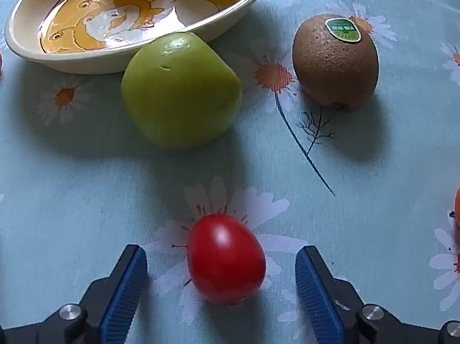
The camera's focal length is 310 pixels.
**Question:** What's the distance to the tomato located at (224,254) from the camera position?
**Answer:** 10.0 centimetres.

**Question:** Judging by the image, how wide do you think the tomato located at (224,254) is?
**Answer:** 2.7 centimetres.

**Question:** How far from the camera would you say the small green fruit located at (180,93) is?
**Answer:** 11.2 centimetres.

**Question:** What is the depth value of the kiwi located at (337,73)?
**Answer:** 13.5 centimetres.

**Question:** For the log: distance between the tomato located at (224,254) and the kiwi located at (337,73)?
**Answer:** 10.1 centimetres.

